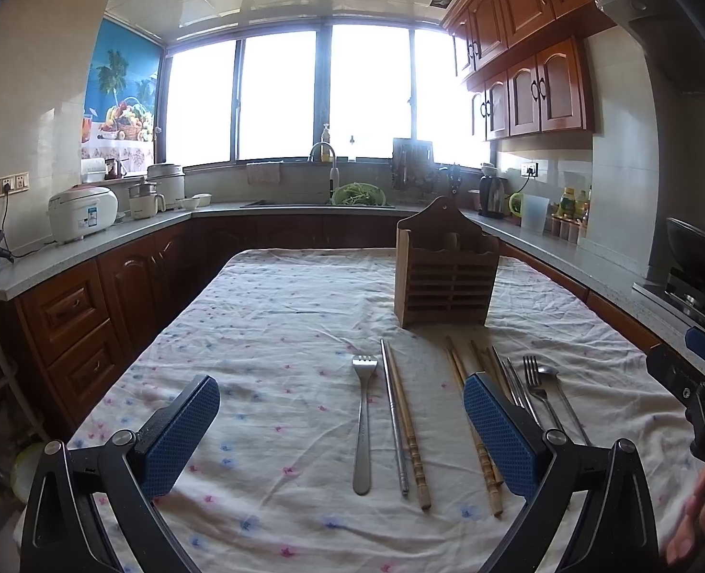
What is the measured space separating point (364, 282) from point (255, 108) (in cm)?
198.1

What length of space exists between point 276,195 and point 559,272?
5.590 feet

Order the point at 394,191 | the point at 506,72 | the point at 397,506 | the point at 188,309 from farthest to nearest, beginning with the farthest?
the point at 394,191
the point at 506,72
the point at 188,309
the point at 397,506

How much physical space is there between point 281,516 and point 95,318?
3.265 ft

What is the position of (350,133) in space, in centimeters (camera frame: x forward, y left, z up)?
(185.5, 0.3, 105.4)

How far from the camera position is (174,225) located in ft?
4.027

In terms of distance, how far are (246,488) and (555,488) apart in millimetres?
204

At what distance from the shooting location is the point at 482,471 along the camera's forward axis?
18.9 cm

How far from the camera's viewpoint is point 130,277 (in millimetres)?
915

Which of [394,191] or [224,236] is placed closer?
[224,236]

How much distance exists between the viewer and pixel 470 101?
1.679 m

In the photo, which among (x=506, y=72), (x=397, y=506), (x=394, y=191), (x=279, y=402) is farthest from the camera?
(x=394, y=191)

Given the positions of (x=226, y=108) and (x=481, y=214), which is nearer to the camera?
(x=481, y=214)

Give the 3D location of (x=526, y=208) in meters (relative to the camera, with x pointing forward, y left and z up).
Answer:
(1.066, -0.739, 0.331)

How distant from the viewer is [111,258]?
0.797 meters

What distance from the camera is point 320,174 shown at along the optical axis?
5.985ft

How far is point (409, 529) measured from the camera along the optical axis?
0.146m

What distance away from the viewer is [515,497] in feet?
0.520

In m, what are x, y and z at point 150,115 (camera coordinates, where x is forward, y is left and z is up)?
(1.609, 1.548, 1.349)

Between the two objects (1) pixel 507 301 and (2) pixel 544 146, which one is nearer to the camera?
(1) pixel 507 301

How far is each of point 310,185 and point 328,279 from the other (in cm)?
143.3

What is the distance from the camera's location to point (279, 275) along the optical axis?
24.01 inches

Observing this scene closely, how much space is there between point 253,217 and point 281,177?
581mm
